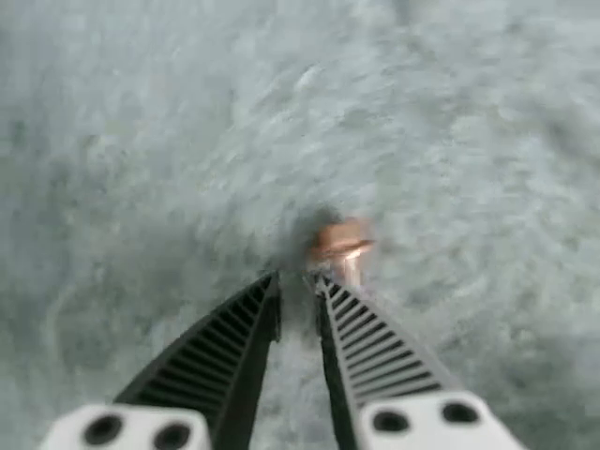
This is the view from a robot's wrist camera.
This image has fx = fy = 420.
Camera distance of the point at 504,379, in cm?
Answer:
12.8
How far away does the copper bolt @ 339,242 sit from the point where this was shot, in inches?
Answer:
4.5
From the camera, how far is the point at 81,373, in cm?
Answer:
12.9
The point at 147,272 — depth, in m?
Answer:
0.130
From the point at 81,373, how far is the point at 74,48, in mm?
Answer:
101
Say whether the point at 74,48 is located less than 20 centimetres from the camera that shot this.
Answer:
yes
